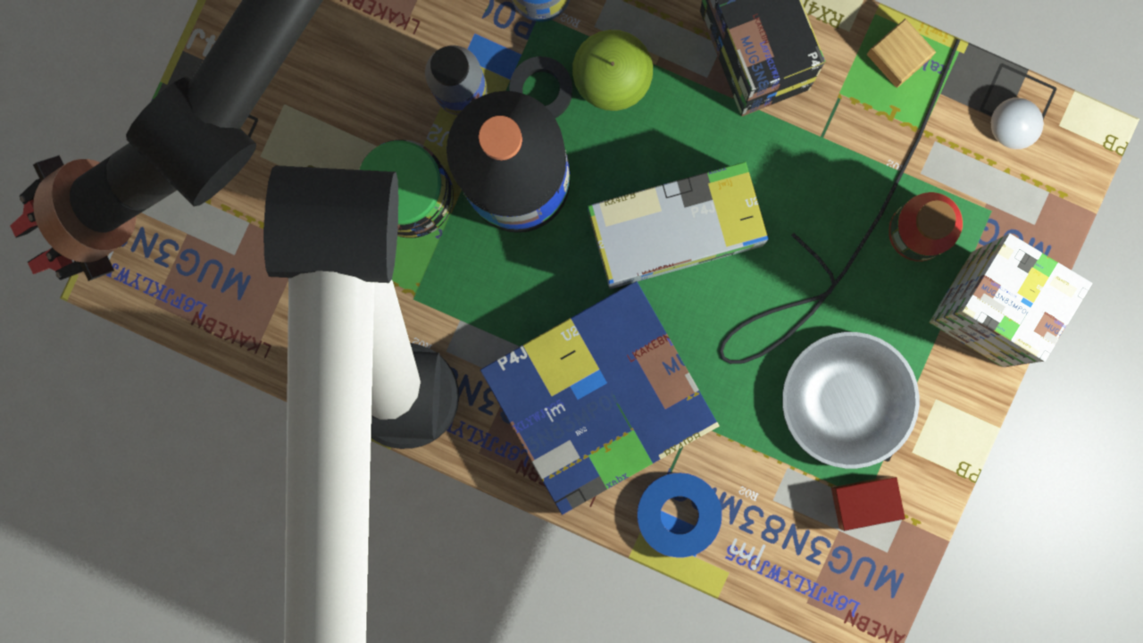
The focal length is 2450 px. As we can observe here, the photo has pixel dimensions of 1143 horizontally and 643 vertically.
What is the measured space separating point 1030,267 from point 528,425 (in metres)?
0.43

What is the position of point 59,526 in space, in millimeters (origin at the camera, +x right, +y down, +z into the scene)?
(-561, 224, 2682)

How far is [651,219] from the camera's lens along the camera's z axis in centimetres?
198.2

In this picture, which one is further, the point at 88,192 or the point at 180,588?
the point at 180,588

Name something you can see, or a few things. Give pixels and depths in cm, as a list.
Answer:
- ball (1017,123): 201.4 cm
- block (901,53): 202.3 cm

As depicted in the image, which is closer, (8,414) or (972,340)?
(972,340)

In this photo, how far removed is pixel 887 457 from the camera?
2.02m

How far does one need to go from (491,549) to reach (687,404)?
71.9 centimetres

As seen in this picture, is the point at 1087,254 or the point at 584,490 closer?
the point at 584,490

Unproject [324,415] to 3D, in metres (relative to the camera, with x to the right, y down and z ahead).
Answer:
(-0.150, 0.057, 1.490)

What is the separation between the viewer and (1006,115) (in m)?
2.02

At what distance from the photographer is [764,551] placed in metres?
2.04

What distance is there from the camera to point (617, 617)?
2666 mm

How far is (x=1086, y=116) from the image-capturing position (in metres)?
2.06

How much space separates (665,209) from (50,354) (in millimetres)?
968

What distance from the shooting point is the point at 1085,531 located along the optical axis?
2660 millimetres

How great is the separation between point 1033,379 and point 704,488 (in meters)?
0.75

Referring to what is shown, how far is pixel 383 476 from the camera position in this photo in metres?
2.68
